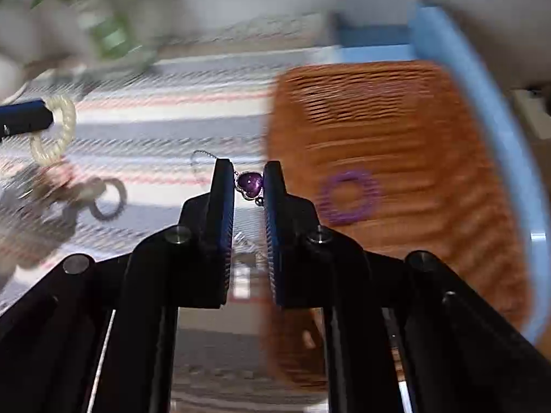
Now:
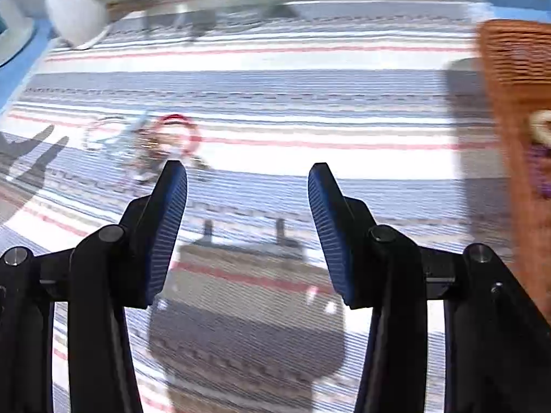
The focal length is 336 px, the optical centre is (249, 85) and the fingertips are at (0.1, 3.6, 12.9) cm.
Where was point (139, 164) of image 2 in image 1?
[32, 196]
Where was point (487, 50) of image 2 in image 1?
[289, 96]
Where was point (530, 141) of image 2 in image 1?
[325, 180]
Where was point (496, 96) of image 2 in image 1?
[291, 138]
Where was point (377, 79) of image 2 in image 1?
[210, 125]
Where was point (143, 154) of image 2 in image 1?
[35, 189]
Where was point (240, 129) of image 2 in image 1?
[101, 169]
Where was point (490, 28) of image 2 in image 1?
[291, 76]
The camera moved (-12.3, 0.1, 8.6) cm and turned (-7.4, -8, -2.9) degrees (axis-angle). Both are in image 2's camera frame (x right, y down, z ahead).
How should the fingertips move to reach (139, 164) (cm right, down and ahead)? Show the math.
Same point in image 1: (32, 196)
Lens distortion: too large to triangulate
Estimated depth ≈ 32.0 cm
Right of the camera ≈ -11.2 cm
Down from the camera ≈ 8.0 cm
Offset = (right, down, depth) - fingertips = (-11.2, 8.0, 32.0) - (0.1, 3.6, 12.9) = (-11.3, 4.4, 19.1) cm
Is that point where the fingertips would close? no
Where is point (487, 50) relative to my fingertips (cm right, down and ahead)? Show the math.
Same point in image 1: (289, 96)
Lens distortion: too large to triangulate
Estimated depth ≈ 22.3 cm
Right of the camera ≈ 19.4 cm
Down from the camera ≈ -2.9 cm
Offset = (right, down, depth) - fingertips = (19.4, -2.9, 22.3) - (0.1, 3.6, 12.9) = (19.3, -6.5, 9.4) cm
Is that point where the fingertips would close? no
